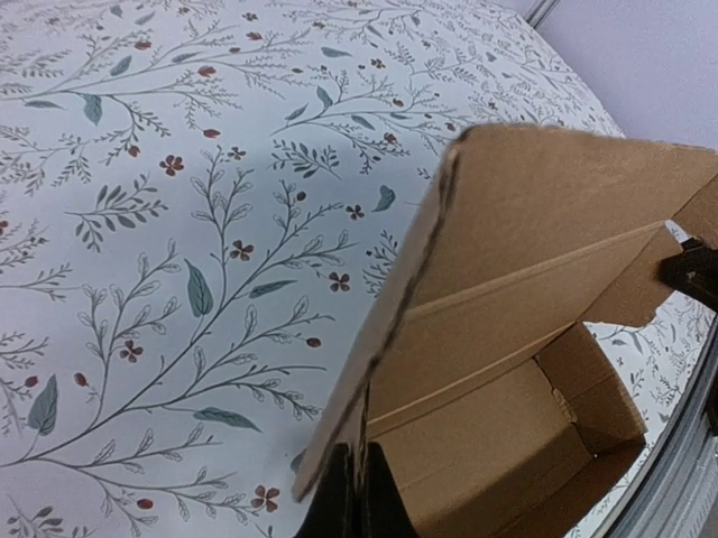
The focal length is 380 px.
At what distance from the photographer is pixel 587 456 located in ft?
0.706

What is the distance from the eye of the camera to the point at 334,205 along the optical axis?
0.847ft

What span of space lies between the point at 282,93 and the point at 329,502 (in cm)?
29.8

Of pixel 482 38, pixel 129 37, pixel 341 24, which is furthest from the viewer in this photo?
pixel 482 38

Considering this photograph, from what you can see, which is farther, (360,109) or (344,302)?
(360,109)

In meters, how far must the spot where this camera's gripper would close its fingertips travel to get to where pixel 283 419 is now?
0.107

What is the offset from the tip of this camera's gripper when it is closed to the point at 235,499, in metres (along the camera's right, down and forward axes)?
(-0.061, 0.066, 0.069)

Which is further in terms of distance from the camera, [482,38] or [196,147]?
[482,38]

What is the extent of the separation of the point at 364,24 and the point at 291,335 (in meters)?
0.369

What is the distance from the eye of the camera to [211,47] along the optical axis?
29.1cm

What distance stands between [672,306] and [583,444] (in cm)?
30.3

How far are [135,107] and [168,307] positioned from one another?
16.2cm

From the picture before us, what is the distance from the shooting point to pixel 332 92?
311mm

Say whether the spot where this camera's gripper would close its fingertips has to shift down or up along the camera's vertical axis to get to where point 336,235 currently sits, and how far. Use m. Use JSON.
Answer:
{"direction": "up", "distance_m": 0.071}

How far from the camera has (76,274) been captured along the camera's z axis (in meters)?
0.179

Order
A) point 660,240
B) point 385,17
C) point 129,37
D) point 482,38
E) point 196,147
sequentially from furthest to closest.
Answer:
point 482,38 → point 385,17 → point 129,37 → point 196,147 → point 660,240

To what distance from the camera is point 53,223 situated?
18.4cm

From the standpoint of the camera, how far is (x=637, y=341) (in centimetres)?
31.8

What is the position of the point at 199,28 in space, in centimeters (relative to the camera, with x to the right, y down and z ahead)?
(-14.9, -22.5, 29.8)

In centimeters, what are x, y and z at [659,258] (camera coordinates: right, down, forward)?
(16.6, -0.3, 16.4)

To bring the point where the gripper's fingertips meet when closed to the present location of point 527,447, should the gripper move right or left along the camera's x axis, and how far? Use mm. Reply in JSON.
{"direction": "right", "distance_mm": 112}

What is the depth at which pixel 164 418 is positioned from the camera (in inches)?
6.58

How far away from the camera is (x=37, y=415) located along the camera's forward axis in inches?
5.53

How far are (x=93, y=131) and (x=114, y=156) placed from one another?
0.106 ft

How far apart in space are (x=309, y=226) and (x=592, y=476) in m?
0.255

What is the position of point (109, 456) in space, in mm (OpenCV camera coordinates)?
(-123, 97, 148)

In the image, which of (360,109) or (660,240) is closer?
(660,240)
